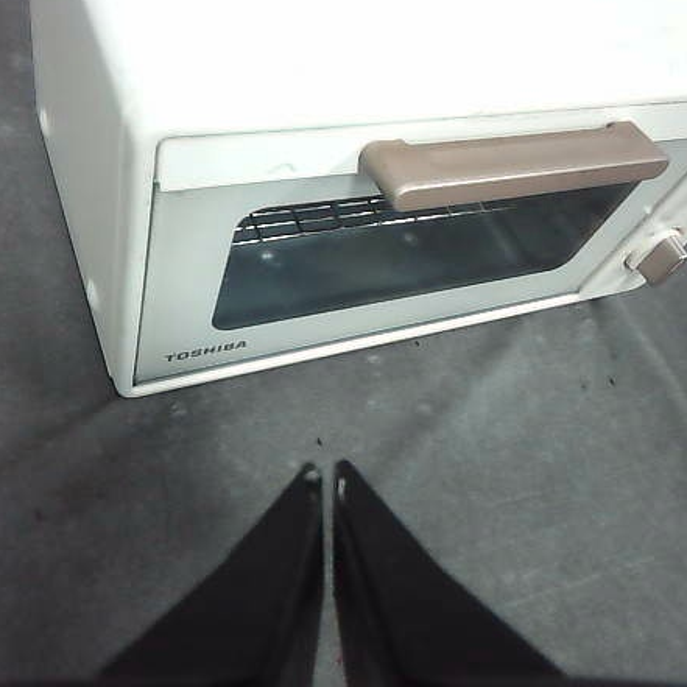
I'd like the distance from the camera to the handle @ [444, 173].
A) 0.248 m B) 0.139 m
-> A
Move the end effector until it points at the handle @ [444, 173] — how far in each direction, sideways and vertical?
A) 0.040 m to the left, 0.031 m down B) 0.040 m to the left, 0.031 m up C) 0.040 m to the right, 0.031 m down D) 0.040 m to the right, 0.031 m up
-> D
